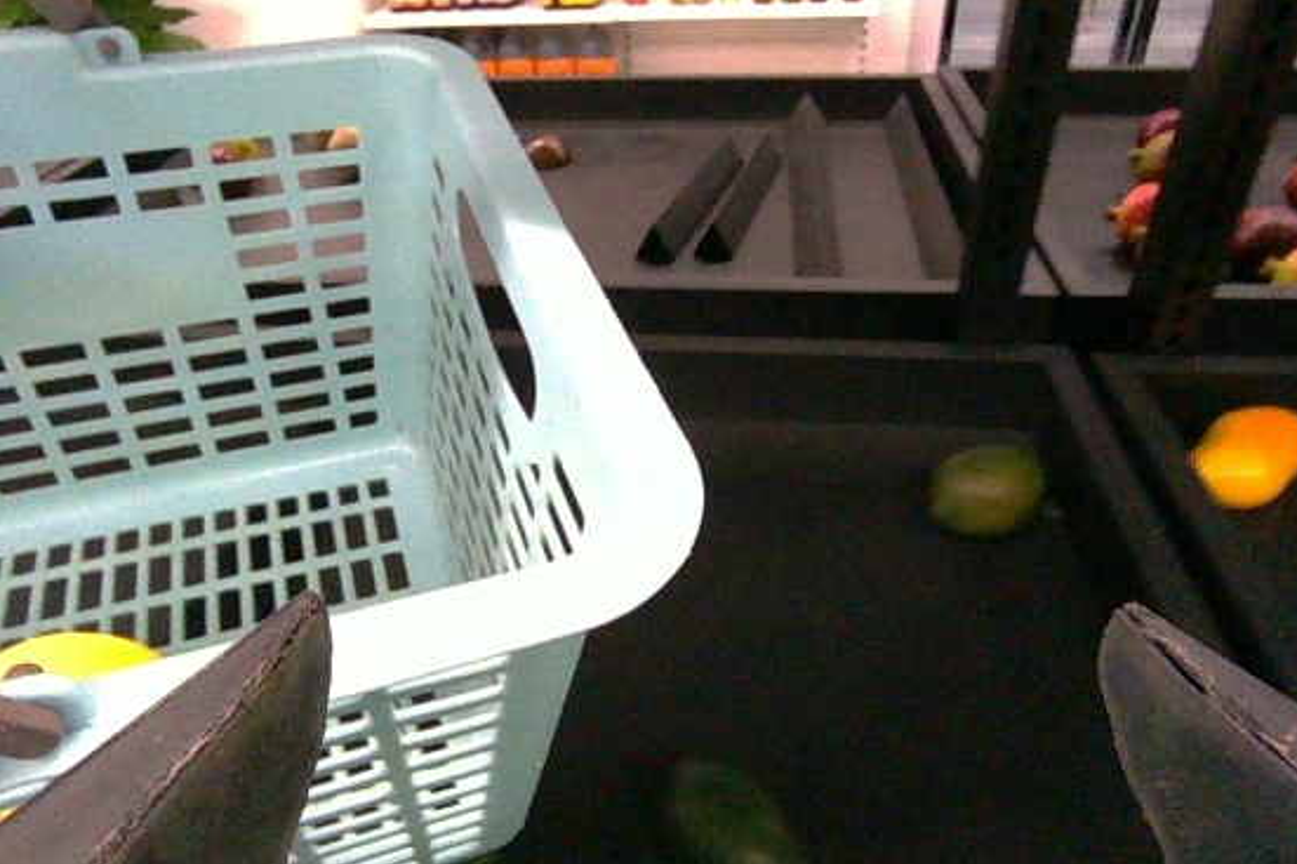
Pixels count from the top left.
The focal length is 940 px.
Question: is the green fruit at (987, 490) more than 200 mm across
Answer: no

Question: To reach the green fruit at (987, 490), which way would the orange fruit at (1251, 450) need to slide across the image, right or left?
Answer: left

